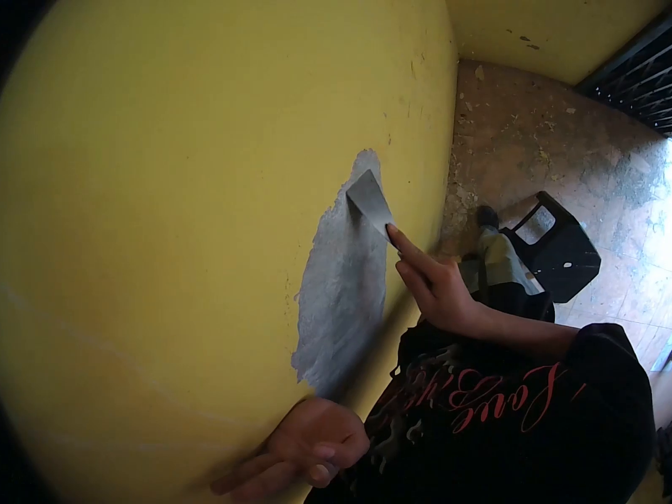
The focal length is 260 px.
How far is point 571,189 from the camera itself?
865 mm

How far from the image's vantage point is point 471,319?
273mm

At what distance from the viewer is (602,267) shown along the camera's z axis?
2.790ft

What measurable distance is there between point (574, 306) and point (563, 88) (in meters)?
1.249

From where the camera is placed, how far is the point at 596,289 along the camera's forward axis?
91.1 centimetres

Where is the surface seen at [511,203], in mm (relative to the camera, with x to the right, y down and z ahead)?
(887, -247, 1075)

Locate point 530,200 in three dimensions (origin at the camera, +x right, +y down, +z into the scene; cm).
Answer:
(96.4, -25.9, 100.4)

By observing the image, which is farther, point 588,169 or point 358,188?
point 588,169

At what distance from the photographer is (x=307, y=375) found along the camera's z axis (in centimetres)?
25.5

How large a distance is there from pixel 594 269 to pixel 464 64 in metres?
1.136

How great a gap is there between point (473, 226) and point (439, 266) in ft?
3.655

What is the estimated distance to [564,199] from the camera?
0.908m

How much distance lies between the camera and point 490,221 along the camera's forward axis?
1.153 metres

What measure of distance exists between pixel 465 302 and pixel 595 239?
4.491 feet

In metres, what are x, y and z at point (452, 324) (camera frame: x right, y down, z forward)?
(0.139, 0.089, 0.281)

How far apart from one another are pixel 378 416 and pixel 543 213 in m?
1.270

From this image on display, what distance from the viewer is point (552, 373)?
0.179 metres

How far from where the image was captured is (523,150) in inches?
37.42

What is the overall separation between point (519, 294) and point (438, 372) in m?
0.251
